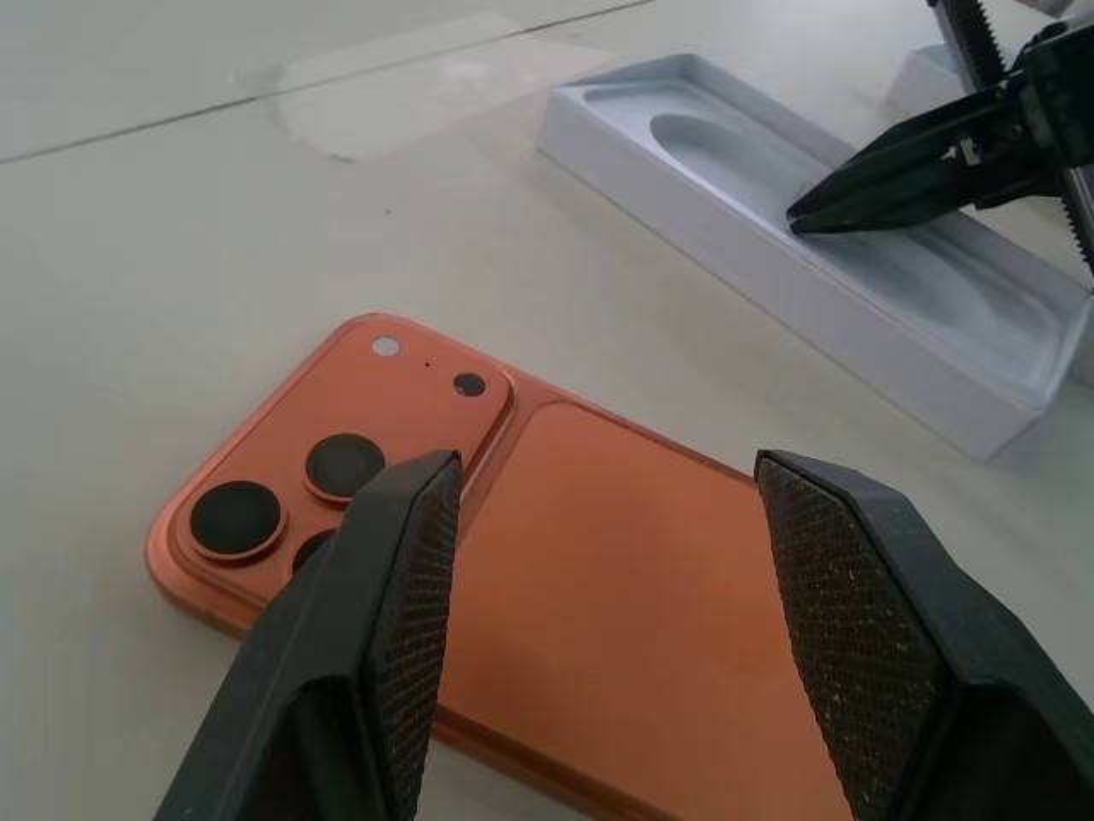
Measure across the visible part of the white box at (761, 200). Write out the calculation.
True size ≈ 18.9 cm
Opposite edges: (578, 82), (1056, 390)
Size in pixels = √((1056 - 578)² + (390 - 82)²) = 569 px
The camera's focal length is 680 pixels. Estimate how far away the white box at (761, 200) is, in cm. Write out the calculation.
Depth = focal length · true size / size in pixels = 680 · 18.9 / 569 = 22.6 cm
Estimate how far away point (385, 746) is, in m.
0.06
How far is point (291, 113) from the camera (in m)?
0.23
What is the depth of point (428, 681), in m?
0.08
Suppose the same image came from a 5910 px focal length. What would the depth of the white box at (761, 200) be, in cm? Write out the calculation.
Depth = focal length · true size / size in pixels = 5910 · 18.9 / 569 = 196.3 cm
